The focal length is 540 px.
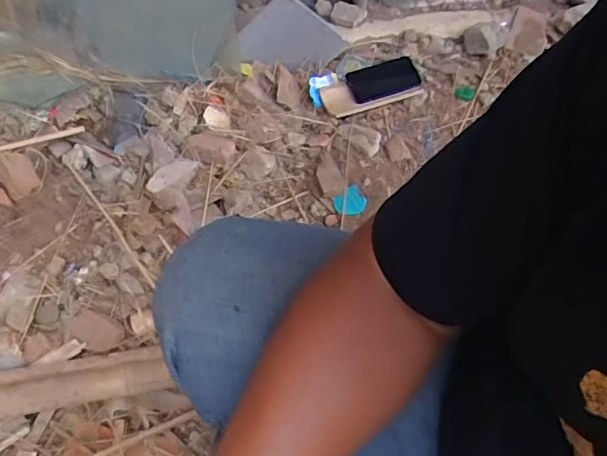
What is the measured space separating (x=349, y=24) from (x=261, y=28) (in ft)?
0.739

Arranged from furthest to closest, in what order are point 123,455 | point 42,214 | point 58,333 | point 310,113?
point 310,113
point 42,214
point 58,333
point 123,455

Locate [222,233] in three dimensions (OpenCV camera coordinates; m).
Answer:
(-0.067, 0.004, 0.444)

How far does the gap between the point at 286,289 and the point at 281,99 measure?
0.701 meters

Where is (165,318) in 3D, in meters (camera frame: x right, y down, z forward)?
(-0.109, 0.072, 0.427)

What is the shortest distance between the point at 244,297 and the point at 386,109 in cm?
73.4

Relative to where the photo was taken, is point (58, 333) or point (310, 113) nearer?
point (58, 333)

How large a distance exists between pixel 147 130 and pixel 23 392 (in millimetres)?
503

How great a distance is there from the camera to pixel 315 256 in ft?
1.434

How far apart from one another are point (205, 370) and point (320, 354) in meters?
0.122

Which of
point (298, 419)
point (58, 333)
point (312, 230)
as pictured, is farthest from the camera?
point (58, 333)

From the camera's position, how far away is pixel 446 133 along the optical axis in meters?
1.043

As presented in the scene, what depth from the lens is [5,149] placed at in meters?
0.937

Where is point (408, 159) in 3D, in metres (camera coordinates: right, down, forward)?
(0.197, -0.128, 1.004)

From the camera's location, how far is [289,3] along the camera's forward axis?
37.27 inches

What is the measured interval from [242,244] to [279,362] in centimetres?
11.4

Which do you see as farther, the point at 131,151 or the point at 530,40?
the point at 530,40

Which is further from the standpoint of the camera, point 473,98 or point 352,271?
point 473,98

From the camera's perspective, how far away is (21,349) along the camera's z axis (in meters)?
0.790

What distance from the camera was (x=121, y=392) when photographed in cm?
71.8

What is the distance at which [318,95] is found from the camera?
1068 mm

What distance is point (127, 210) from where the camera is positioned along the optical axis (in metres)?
0.901

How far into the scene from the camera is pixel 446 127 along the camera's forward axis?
1.045 meters
